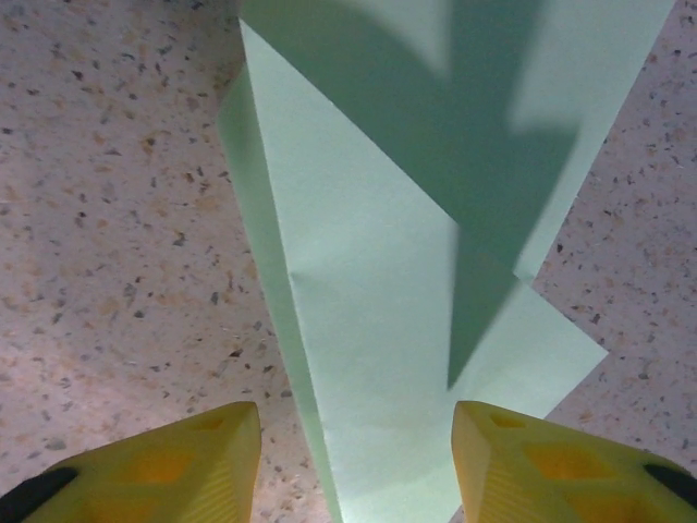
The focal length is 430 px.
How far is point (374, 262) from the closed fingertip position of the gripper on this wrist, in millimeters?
36

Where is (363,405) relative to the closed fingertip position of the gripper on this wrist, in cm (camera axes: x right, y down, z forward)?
(0.2, 0.1, 1.6)

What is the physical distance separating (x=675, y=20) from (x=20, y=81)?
7.21 inches

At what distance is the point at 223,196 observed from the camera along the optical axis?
110mm

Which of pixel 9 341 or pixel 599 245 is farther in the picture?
pixel 599 245

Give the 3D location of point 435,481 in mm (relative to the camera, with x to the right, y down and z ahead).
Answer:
(24, 60, 118)

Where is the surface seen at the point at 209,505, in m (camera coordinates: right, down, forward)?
(-0.021, 0.037, 0.065)

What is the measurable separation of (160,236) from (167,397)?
0.04 meters

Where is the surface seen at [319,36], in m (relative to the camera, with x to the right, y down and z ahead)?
(-0.008, -0.061, 0.112)

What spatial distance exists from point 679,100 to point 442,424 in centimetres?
12.1

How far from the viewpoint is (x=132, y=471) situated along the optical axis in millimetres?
70

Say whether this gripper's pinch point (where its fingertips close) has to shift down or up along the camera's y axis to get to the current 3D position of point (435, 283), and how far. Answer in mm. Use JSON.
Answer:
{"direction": "up", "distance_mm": 30}

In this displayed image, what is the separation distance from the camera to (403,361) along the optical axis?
4.24 inches

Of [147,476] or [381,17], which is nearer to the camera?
[147,476]

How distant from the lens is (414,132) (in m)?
0.12

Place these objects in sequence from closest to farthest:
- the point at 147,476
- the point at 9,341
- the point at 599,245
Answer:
the point at 147,476 < the point at 9,341 < the point at 599,245

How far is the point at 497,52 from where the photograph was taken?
11.9 centimetres

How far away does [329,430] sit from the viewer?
0.11 m

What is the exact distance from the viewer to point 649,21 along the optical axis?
0.12 m

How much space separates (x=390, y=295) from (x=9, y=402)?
97mm

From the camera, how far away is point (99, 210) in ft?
0.35

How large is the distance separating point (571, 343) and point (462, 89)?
0.254 ft

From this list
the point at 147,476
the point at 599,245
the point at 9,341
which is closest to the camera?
the point at 147,476

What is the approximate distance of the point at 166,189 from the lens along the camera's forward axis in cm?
10.8

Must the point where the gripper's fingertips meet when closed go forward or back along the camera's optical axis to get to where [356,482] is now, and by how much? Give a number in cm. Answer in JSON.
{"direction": "forward", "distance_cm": 2.1}

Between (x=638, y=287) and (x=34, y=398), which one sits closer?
(x=34, y=398)
